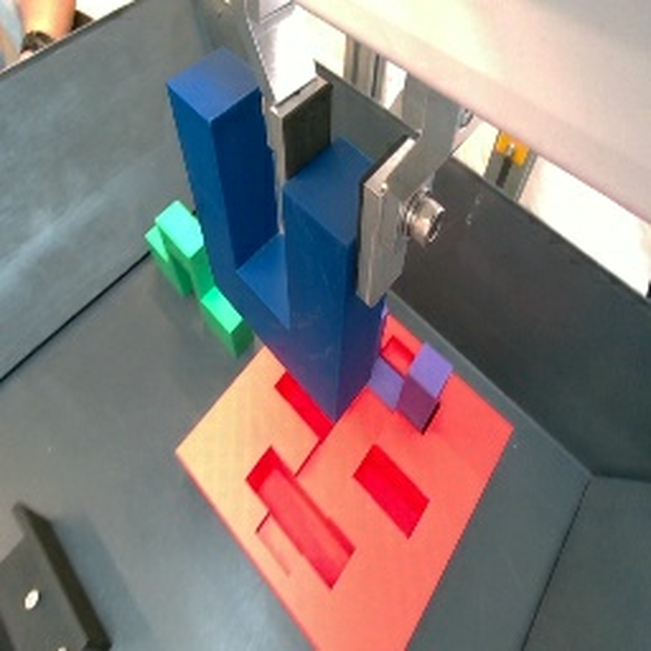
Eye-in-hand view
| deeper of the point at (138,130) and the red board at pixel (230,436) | the point at (138,130) |
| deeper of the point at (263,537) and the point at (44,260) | the point at (44,260) |
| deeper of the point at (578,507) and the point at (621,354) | the point at (578,507) |
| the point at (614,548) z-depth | 35 cm |
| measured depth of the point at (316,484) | 37 cm |
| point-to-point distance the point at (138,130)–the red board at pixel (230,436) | 35 cm |
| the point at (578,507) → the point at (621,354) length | 14 cm |
